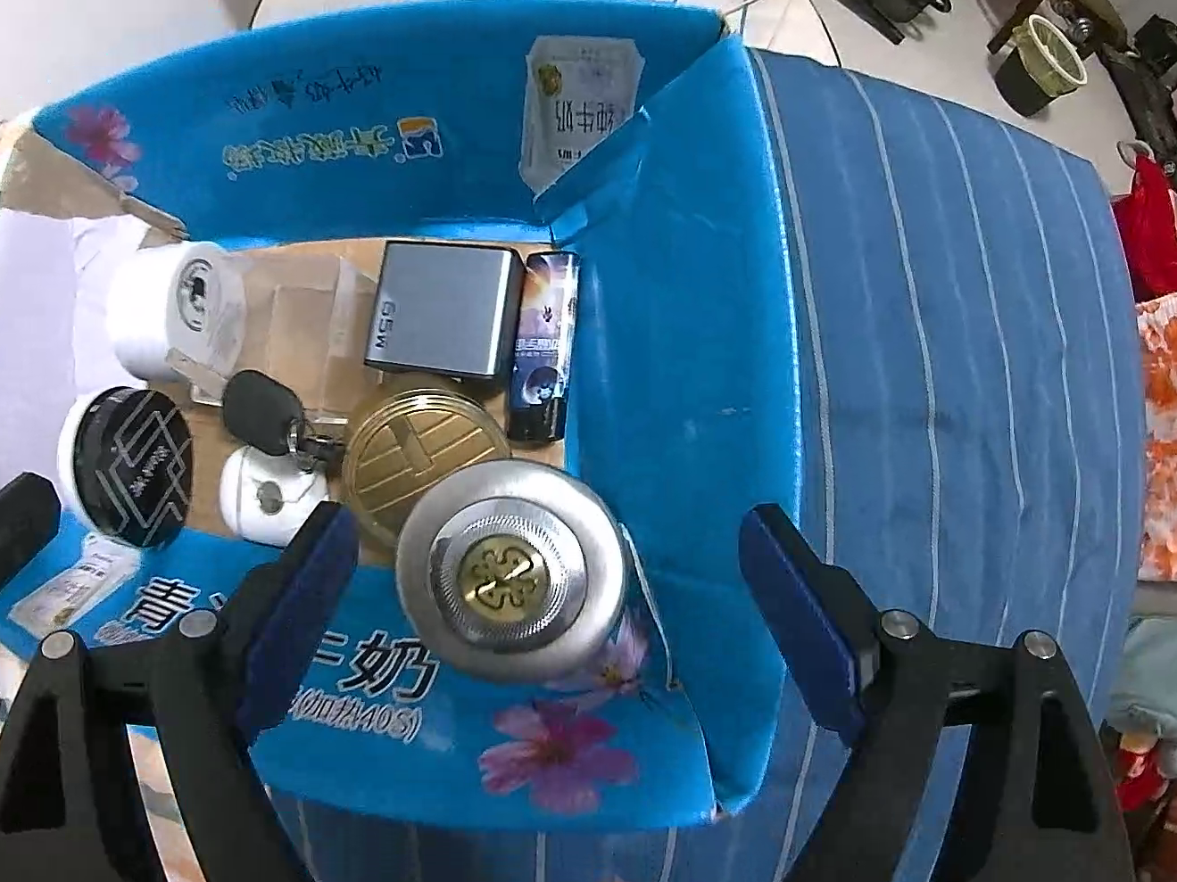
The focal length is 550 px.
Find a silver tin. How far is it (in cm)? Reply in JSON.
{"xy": [510, 568], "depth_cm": 13.8}
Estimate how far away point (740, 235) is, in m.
0.14
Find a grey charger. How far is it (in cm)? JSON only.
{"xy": [443, 317], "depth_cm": 20.7}
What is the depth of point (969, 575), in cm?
20.9
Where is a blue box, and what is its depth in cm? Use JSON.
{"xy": [730, 308], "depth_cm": 14.6}
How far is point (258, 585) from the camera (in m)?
0.08
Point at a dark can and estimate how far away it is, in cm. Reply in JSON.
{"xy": [542, 343], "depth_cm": 21.7}
